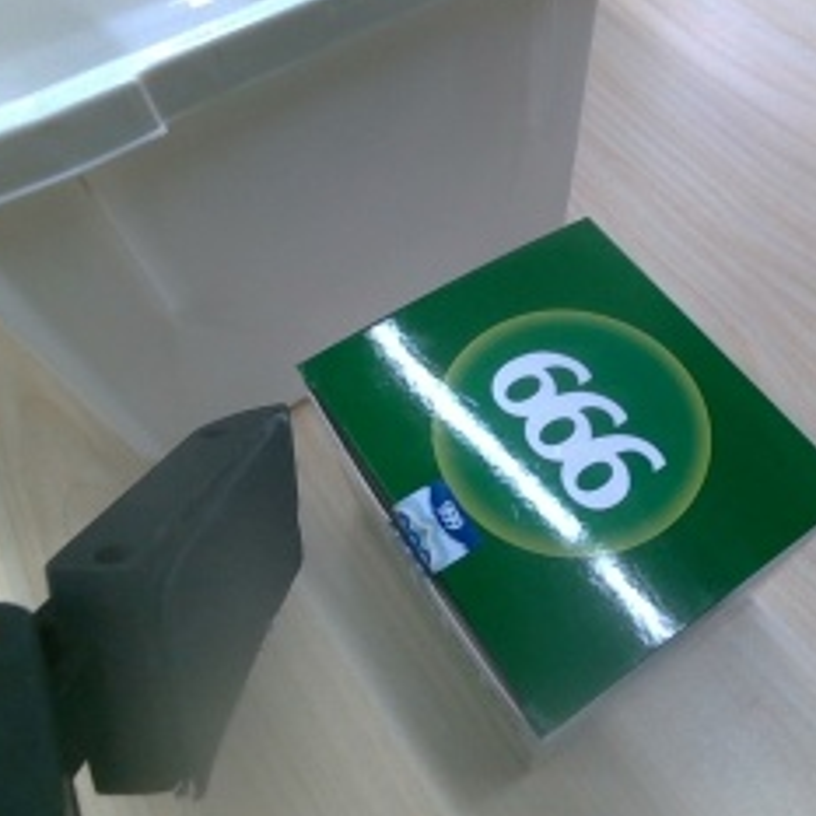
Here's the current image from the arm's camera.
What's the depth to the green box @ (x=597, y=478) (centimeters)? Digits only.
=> 14
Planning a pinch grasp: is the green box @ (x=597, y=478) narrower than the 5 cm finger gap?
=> Nope
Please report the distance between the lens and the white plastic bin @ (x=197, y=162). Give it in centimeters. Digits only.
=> 14
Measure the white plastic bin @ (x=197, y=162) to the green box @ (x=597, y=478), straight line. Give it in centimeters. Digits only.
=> 10
